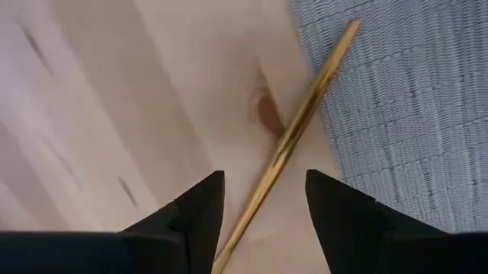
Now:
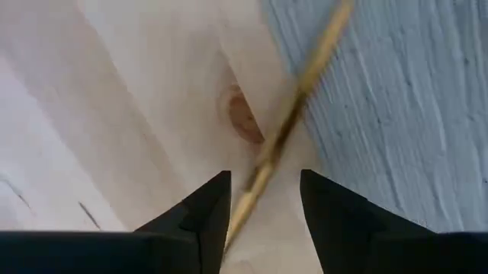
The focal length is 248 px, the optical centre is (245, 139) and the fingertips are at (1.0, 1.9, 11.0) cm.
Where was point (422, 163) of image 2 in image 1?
[421, 161]
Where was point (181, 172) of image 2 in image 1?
[212, 159]
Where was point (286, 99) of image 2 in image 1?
[305, 99]
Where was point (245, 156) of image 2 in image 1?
[267, 146]
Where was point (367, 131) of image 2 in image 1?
[374, 132]
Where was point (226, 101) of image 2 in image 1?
[256, 99]
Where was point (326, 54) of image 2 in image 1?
[341, 62]
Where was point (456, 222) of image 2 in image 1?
[447, 214]
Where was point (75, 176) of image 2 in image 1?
[121, 157]
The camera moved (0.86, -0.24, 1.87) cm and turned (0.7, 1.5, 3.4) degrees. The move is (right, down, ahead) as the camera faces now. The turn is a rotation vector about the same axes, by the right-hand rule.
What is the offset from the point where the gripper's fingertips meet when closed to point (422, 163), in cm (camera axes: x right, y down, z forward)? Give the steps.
In image 1: (421, 161)
Lens distortion: small
Corrected for the turn = (421, 161) rotated by (-0.7, -1.5, -3.4) degrees = (413, 154)
Disparity in x = 413 − 422 = -9 px, too small to triangulate
Depth by eye ≈ 10.2 cm
Right of the camera = (x − centre x) × depth ÷ focal length = (422 − 245) × 10.2 ÷ 248 = 7.3 cm
Down from the camera = (y − centre y) × depth ÷ focal length = (163 − 139) × 10.2 ÷ 248 = 1.0 cm
Offset = (right, down, depth) − fingertips = (7.3, 1.0, 10.2) − (1.0, 1.9, 11.0) = (6.3, -0.9, -0.8) cm
Is that point where the fingertips would close? no
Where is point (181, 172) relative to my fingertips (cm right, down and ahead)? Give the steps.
In image 1: (212, 159)
Lens distortion: small
Corrected for the turn = (212, 159) rotated by (-0.7, -1.5, -3.4) degrees = (207, 164)
Disparity in x = 207 − 181 = 26 px
Pixels from centre = 207 − 245 = -38 px
Depth = (focal length × move right − pixels from centre × move ahead) ÷ disparity = (248 × 0.86 − (-38) × 1.87) ÷ 26 = (213.28 − (-71.06)) ÷ 26 = 284.34 ÷ 26 = 10.9 cm
Right of the camera = (x − centre x) × depth ÷ focal length = (181 − 245) × 10.9 ÷ 248 = -2.8 cm
Down from the camera = (y − centre y) × depth ÷ focal length = (172 − 139) × 10.9 ÷ 248 = 1.5 cm
Offset = (right, down, depth) − fingertips = (-2.8, 1.5, 10.9) − (1.0, 1.9, 11.0) = (-3.8, -0.4, -0.1) cm
Is that point where the fingertips would close? maybe
